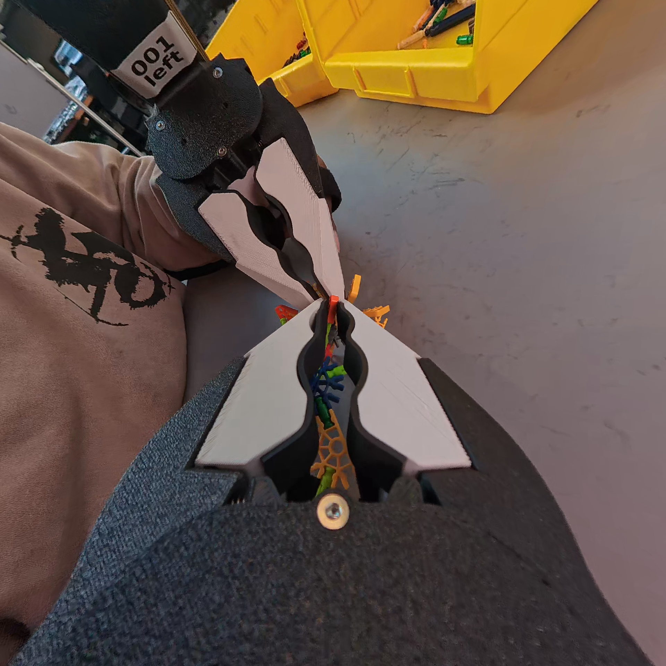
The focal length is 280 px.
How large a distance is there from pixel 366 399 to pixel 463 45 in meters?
0.36

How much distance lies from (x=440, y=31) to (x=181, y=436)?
16.80 inches

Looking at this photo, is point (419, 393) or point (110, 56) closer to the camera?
point (419, 393)

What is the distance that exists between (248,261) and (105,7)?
0.345 ft

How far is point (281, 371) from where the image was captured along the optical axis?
9.0cm

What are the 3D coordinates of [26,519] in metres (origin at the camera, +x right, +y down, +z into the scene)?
(-0.212, 0.129, 0.194)

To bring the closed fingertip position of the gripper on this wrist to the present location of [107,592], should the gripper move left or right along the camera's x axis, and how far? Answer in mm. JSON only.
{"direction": "left", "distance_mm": 34}

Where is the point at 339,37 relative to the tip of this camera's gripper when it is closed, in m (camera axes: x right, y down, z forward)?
(0.007, -0.295, 0.141)

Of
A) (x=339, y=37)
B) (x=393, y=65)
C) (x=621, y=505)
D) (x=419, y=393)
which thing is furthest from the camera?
(x=339, y=37)

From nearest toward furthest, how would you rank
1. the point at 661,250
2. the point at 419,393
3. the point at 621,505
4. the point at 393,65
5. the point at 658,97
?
the point at 419,393 → the point at 621,505 → the point at 661,250 → the point at 658,97 → the point at 393,65

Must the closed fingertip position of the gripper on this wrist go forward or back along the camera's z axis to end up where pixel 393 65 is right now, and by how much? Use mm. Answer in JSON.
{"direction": "forward", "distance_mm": 75}

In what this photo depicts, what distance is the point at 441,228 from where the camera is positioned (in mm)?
206

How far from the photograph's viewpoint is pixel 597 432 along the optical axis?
0.12 meters

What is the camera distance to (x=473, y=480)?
2.39 inches

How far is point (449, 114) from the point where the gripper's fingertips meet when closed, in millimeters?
224

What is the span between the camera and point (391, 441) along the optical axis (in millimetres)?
69

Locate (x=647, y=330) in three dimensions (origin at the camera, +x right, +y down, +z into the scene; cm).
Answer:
(14.3, -0.1, 12.7)

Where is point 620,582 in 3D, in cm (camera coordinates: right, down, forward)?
(10.8, 9.4, 10.5)

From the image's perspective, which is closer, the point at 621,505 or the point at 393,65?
the point at 621,505

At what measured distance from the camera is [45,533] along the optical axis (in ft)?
0.66

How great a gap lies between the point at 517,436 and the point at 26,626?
348mm

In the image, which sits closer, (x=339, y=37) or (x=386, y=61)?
(x=386, y=61)

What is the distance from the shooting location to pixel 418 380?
87 millimetres

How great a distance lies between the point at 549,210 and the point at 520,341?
0.09m

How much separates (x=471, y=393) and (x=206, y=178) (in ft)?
0.64

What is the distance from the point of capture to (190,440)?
6.9 centimetres

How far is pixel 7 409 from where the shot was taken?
8.02 inches
